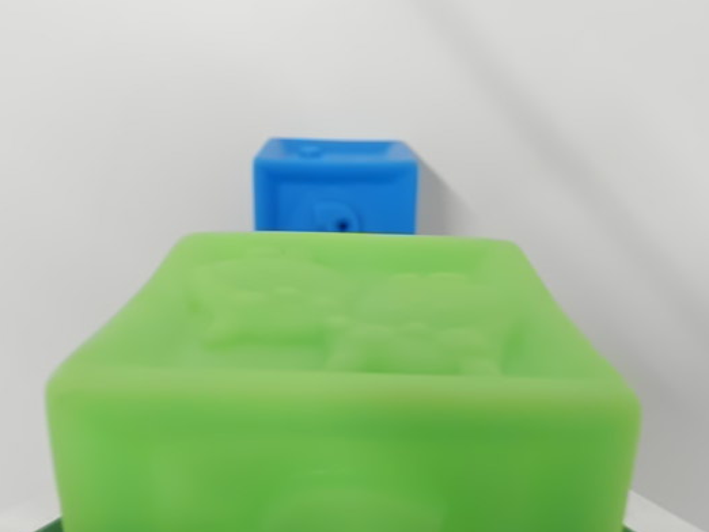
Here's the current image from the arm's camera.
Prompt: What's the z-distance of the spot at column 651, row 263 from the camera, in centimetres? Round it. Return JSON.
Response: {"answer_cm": 28}

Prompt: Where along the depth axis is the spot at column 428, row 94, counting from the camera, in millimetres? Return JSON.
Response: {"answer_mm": 263}

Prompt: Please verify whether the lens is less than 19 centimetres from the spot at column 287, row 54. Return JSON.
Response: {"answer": false}

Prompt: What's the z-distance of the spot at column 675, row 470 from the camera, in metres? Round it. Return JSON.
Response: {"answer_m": 0.31}

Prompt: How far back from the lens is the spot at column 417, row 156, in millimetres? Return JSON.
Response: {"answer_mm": 270}

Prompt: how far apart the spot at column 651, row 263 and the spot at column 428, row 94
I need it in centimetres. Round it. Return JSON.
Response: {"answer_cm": 12}

